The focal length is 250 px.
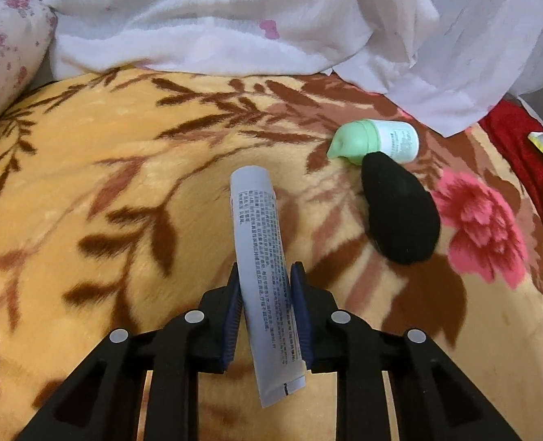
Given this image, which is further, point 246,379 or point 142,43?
point 142,43

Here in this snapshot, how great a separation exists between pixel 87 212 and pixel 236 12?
319mm

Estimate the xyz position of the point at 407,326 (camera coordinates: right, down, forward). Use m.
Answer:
(0.097, 0.077, 0.148)

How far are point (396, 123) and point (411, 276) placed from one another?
0.150 meters

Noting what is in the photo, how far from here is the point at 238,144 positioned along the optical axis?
219 millimetres

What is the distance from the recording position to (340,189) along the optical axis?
205 millimetres

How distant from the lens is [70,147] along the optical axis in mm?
188

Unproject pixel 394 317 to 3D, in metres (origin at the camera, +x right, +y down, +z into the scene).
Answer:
(0.086, 0.069, 0.151)

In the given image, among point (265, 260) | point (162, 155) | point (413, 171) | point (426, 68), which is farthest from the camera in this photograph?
point (426, 68)

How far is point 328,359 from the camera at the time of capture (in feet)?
0.205

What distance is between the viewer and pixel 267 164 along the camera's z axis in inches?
8.23

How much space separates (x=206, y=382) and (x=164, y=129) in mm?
219

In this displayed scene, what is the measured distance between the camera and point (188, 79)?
0.901 feet

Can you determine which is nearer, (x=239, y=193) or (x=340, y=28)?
(x=239, y=193)

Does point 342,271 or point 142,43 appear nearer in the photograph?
point 342,271

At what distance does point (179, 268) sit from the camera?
0.144m

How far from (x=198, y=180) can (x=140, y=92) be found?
0.573ft

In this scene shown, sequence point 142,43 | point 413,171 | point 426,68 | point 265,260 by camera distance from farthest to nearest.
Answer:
point 426,68
point 142,43
point 413,171
point 265,260

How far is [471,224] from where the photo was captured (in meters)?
0.211

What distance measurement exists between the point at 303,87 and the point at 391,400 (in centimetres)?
34.8

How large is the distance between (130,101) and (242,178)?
224 mm

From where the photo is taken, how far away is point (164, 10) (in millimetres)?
240

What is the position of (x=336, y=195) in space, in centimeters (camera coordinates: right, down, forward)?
(5.4, -2.0, 20.0)
